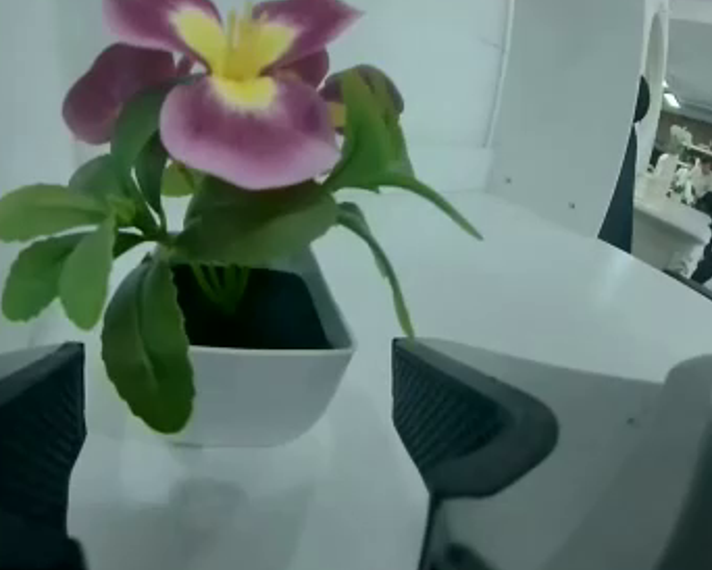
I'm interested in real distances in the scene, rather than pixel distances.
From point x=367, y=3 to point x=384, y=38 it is six centimetres.
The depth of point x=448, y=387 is eight centimetres.
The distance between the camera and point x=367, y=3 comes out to thirty-three centimetres.
